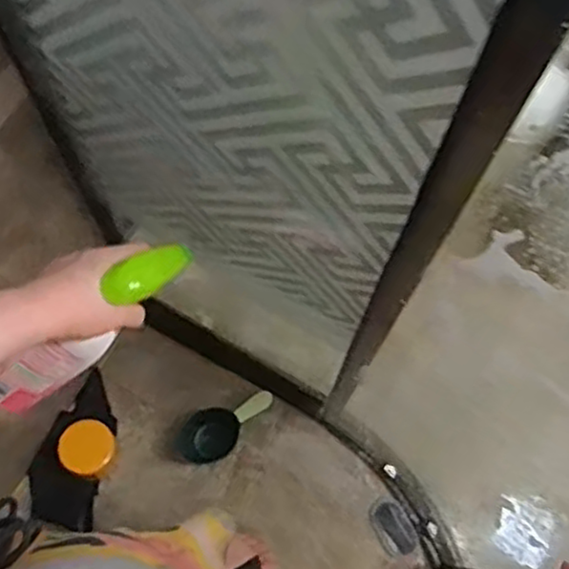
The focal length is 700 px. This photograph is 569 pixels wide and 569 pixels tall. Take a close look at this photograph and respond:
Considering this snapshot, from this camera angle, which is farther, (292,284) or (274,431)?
(274,431)

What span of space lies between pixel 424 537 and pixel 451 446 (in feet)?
0.629

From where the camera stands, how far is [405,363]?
1400 mm

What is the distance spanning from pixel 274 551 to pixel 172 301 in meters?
0.557

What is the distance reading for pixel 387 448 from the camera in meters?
1.420

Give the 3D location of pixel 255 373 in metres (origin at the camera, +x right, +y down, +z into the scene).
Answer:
(-0.063, 0.193, 1.530)

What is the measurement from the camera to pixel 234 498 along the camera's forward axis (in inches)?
54.69

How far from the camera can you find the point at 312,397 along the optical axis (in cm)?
150.8

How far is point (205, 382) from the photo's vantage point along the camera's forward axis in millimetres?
1524

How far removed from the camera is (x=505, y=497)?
133.0 cm

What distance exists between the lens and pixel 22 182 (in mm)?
893

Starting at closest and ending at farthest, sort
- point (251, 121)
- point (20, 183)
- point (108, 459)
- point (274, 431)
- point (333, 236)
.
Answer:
point (251, 121)
point (333, 236)
point (20, 183)
point (108, 459)
point (274, 431)

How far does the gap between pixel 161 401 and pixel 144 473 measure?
15.3 centimetres

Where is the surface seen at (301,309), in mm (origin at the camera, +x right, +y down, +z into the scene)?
(36, 54, 1504)

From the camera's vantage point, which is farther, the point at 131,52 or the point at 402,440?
the point at 402,440

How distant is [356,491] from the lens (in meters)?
1.453

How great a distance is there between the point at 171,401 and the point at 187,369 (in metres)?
0.076

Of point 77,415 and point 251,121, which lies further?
point 77,415

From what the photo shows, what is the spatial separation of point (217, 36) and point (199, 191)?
0.900 ft

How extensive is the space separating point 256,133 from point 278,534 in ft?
3.294

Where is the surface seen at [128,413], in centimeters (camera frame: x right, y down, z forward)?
(-33.0, 27.4, 150.0)

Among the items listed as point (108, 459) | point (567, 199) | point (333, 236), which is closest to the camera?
point (567, 199)

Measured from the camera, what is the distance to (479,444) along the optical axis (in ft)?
4.416
